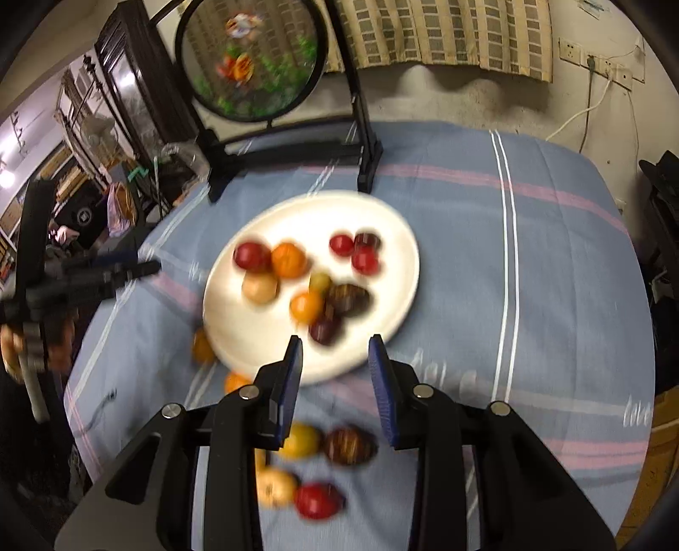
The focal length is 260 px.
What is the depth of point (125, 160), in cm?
139.8
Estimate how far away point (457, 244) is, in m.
0.278
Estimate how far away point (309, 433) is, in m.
0.184
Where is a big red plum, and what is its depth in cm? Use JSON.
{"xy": [251, 255], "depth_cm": 26.5}
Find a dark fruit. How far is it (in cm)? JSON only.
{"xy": [350, 446], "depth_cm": 17.7}
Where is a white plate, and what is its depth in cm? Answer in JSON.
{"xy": [395, 263], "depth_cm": 27.5}
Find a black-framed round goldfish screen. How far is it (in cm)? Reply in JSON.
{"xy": [255, 64], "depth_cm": 30.2}
